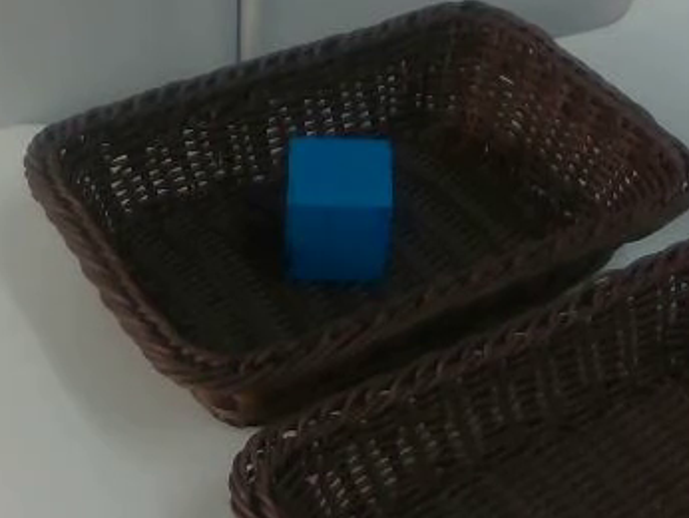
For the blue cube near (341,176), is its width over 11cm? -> no
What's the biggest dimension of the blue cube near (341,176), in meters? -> 0.069m
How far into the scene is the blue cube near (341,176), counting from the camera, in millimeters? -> 570mm
